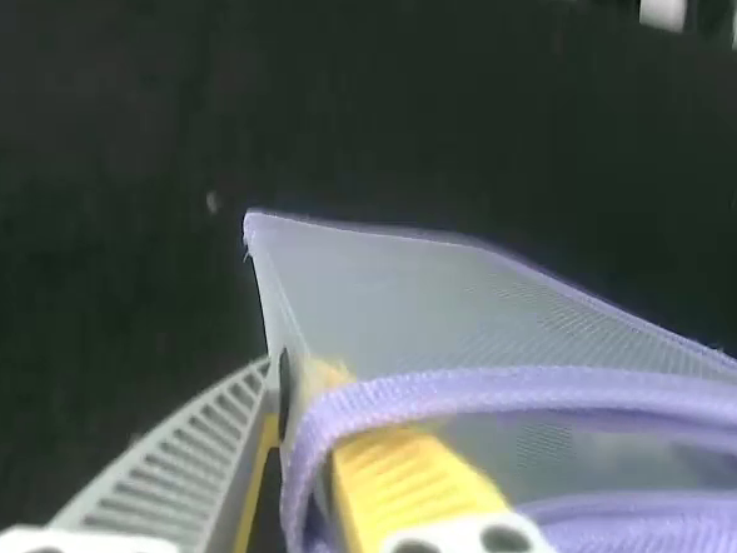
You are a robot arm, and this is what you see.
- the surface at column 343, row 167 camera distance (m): 0.305
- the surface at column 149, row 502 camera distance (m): 0.083
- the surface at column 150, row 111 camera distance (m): 0.296
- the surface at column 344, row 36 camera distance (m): 0.316
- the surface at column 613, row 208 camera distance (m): 0.325
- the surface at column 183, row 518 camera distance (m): 0.081
